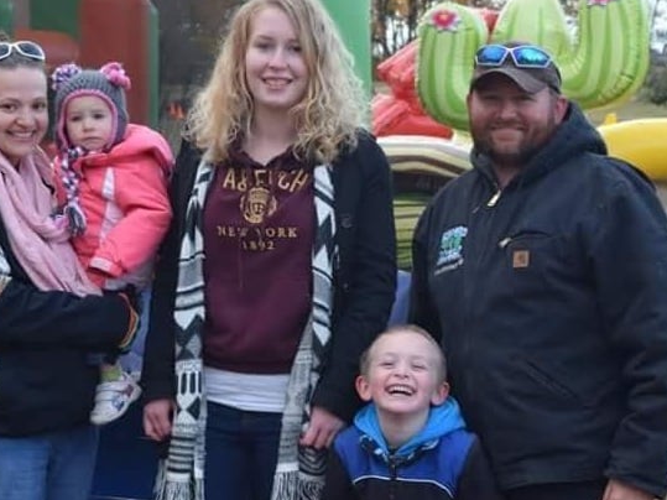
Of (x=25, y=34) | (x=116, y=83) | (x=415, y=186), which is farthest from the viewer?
(x=415, y=186)

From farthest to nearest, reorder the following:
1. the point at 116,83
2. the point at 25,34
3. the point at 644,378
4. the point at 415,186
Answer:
the point at 415,186
the point at 25,34
the point at 116,83
the point at 644,378

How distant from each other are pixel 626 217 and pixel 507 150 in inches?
10.1

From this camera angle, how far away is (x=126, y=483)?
299cm

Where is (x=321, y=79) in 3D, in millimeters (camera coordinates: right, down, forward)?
(-25, -339, 2511)

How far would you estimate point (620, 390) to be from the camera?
7.59 feet

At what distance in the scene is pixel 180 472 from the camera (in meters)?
2.52

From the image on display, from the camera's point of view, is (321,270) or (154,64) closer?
(321,270)

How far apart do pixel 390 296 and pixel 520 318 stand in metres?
0.33

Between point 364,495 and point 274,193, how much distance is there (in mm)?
616

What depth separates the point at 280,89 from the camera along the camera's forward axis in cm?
250

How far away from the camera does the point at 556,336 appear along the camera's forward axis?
2304 millimetres

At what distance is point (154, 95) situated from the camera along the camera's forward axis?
21.7 ft

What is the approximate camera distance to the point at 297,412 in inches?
97.7

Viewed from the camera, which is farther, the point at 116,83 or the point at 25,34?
the point at 25,34

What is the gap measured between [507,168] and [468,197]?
0.13m

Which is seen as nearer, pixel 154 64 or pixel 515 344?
pixel 515 344

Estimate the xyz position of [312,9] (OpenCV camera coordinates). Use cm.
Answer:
(-4, -48, 250)

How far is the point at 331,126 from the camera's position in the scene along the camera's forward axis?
2.50 metres

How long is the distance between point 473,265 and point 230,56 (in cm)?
66

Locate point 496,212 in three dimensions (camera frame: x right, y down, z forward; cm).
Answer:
(31, -7, 240)

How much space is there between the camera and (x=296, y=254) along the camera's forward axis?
2.49 metres

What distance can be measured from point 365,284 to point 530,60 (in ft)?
1.81
